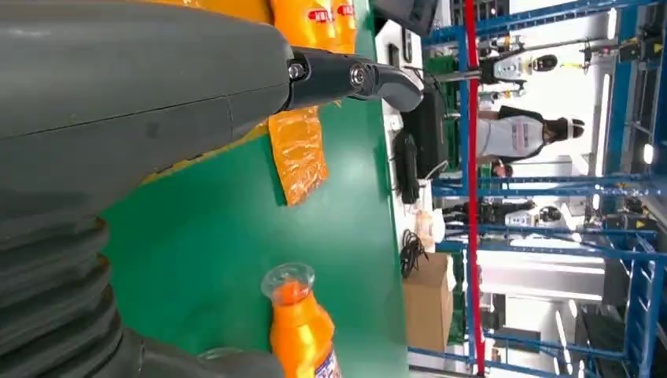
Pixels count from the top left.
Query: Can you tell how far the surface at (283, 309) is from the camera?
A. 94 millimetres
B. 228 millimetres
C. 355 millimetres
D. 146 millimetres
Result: C
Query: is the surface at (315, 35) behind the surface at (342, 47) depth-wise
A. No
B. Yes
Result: A
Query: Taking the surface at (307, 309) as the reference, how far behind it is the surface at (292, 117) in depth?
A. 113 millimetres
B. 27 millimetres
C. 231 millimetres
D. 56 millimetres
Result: D
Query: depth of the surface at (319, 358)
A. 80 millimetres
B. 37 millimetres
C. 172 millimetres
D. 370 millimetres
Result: D
